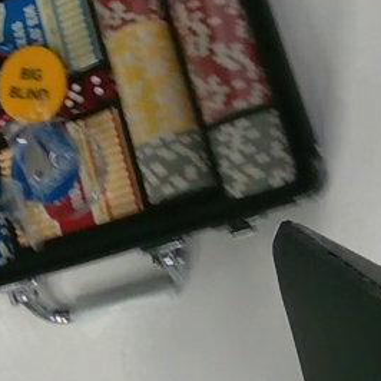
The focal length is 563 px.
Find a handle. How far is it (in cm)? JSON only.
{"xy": [120, 300], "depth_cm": 35.6}
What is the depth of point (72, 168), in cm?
34.1
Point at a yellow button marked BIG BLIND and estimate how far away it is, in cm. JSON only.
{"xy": [33, 82], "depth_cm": 34.9}
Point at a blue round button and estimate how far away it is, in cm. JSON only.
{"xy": [43, 165], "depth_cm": 34.5}
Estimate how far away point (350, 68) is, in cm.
31.1
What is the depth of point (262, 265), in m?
0.328
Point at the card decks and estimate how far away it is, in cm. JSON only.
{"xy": [48, 17], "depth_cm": 36.2}
